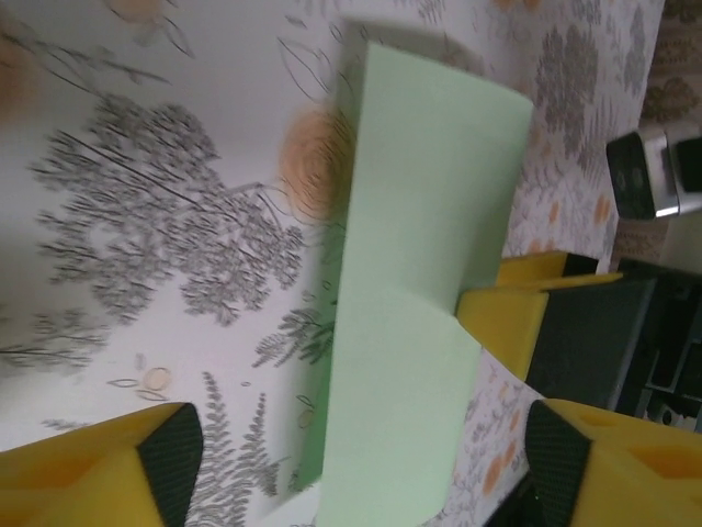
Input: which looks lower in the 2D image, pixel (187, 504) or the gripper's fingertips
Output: In the 2D image, pixel (187, 504) appears lower than the gripper's fingertips.
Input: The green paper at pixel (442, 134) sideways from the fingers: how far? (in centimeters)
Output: Looks like 3.3 centimeters right.
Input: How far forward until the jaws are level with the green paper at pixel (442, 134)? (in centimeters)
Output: 10.7 centimeters or so.
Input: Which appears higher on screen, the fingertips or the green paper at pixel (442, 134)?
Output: The green paper at pixel (442, 134) is higher in the image.
